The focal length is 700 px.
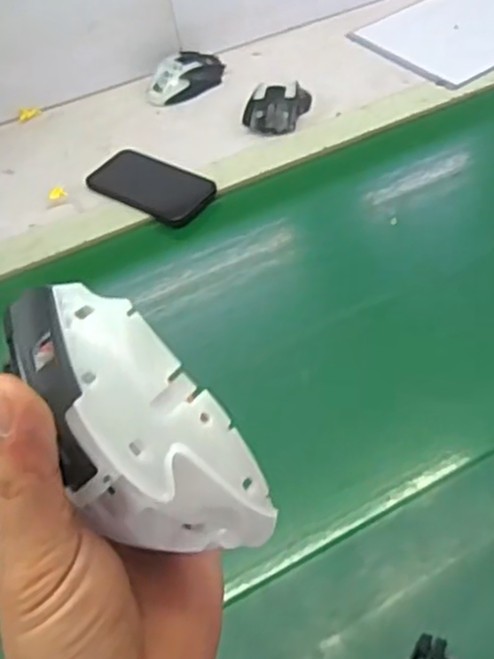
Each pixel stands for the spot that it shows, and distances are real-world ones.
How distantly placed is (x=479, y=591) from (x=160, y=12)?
0.759 metres

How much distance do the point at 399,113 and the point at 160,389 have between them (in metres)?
0.689

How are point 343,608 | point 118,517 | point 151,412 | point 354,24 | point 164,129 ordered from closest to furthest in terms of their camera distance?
point 151,412, point 118,517, point 343,608, point 164,129, point 354,24

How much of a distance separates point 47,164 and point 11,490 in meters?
0.680

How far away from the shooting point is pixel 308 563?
0.518 meters

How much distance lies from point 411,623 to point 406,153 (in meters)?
0.481

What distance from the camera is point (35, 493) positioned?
0.226m

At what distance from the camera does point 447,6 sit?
3.192ft

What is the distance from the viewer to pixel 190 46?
0.936 meters

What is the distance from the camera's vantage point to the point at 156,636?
267 mm

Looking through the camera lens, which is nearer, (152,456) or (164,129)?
(152,456)

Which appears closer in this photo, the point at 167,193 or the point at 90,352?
the point at 90,352

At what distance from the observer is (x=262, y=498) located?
243 millimetres

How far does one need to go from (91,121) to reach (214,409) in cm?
73.9

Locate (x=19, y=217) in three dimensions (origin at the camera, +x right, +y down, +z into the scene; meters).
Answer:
(-0.252, -0.126, 0.788)

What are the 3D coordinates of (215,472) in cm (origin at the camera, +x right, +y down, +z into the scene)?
(-1.0, 4.5, 23.5)

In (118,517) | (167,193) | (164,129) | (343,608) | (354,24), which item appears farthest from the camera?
(354,24)

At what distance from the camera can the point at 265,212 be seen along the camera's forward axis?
0.753 m

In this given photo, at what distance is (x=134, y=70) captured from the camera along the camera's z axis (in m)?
0.925

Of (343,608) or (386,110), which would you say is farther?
(386,110)

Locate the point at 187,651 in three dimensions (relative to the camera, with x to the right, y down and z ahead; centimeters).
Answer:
(-2.1, 11.6, 27.6)

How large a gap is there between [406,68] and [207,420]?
77.0 cm

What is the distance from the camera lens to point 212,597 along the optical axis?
0.289m
